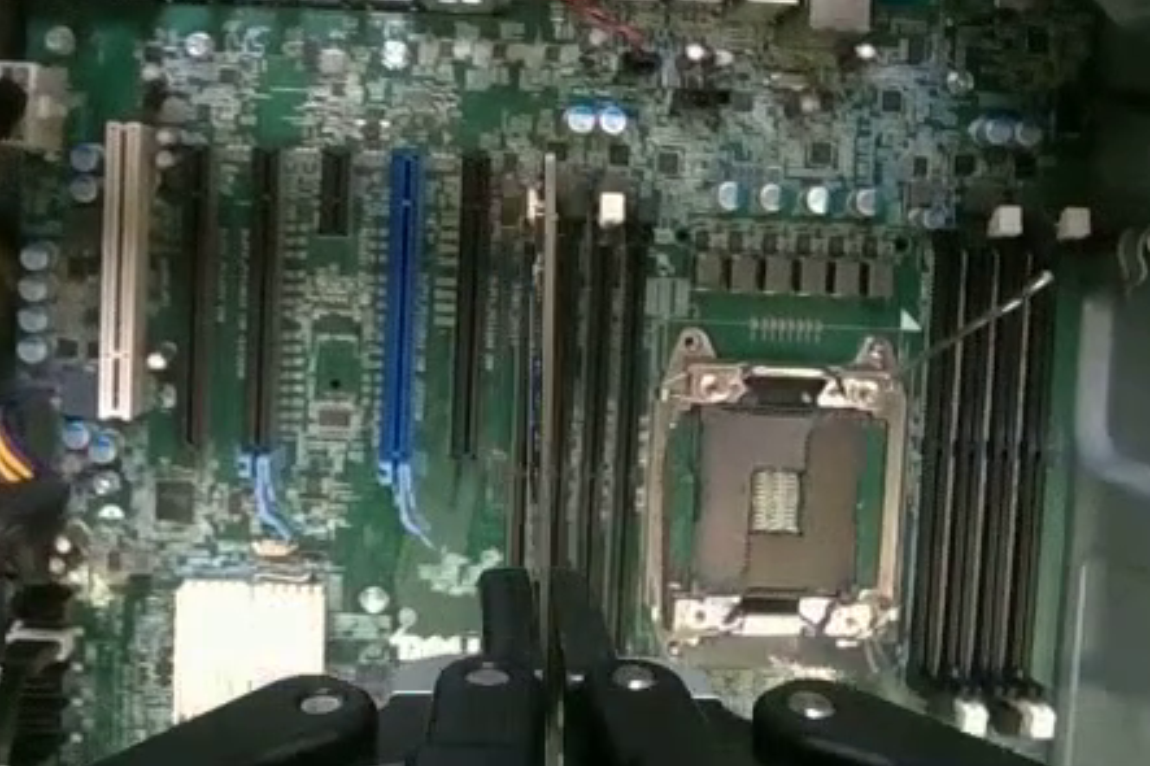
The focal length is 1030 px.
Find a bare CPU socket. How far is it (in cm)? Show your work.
Position in the image: (774, 494)
Edges: (766, 624), (781, 365)
Size in the image = sqrt((781 - 766)^2 + (624 - 365)^2) = 259 px
Actual size ≈ 7.9 cm
Depth = focal length * actual size / size in the image = 1030 * 7.9 / 259 = 31.4 cm
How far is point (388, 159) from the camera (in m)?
0.306
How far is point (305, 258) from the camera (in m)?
0.308
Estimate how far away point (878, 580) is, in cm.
31.2
